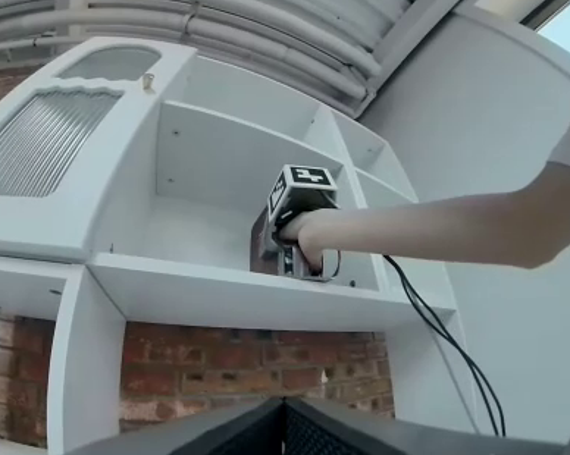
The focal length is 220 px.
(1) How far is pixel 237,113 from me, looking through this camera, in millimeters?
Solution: 694 millimeters or so.
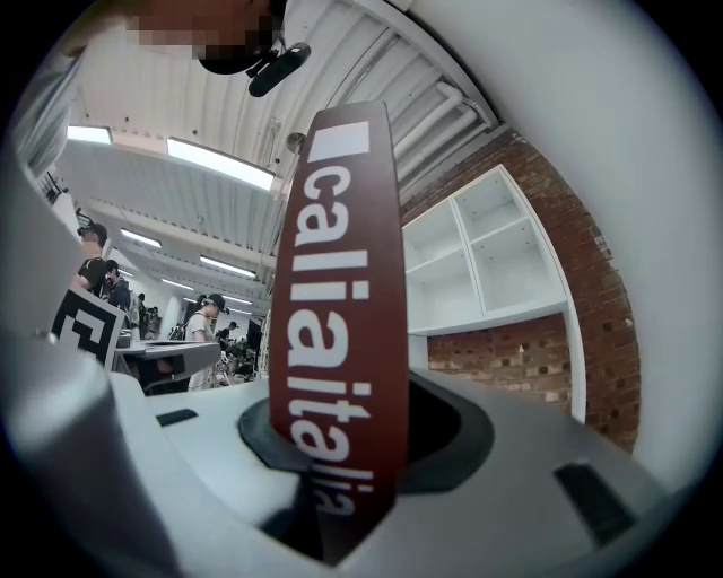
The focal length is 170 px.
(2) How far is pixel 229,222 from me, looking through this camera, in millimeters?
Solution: 2310 millimeters or so.
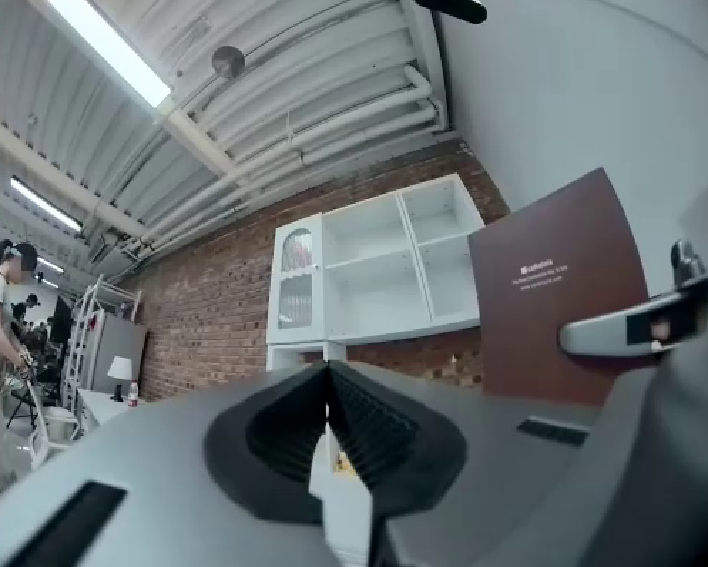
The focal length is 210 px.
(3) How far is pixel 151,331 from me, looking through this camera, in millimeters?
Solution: 1846 millimeters or so.
